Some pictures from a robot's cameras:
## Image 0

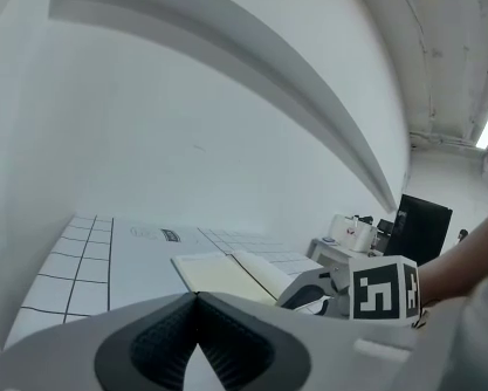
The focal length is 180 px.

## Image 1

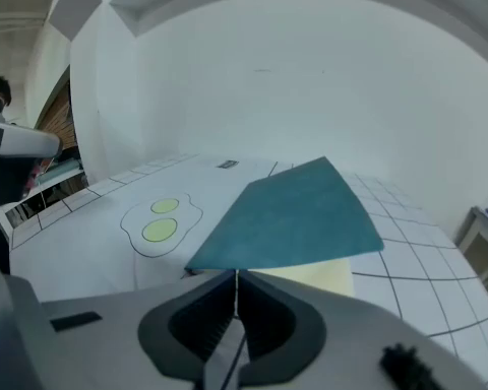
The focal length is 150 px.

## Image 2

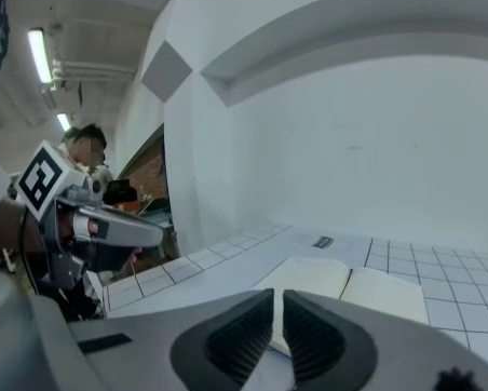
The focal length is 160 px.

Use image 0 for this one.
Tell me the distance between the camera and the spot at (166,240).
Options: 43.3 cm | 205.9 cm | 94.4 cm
43.3 cm
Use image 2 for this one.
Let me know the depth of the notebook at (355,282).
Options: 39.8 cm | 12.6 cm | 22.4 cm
22.4 cm
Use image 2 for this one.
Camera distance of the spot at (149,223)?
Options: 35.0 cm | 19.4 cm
19.4 cm
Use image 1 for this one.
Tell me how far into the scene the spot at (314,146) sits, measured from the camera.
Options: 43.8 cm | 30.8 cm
43.8 cm
